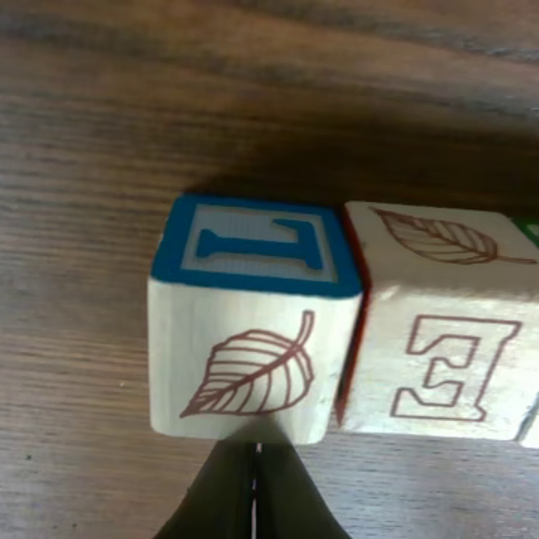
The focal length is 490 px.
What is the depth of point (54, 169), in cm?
8.9
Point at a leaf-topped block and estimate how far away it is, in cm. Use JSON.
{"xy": [472, 304], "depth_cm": 6.7}
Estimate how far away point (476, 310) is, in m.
0.067
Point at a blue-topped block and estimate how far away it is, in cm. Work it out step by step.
Location: (243, 244)
Endpoints: (163, 238), (351, 253)
Size in pixels = √((351 − 163)² + (253 − 238)²) = 189 px
Real size ≈ 3.0 cm
Distance = focal length × real size / size in pixels = 490 × 3.0 / 189 = 7.8 cm
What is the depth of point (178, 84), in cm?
8.2
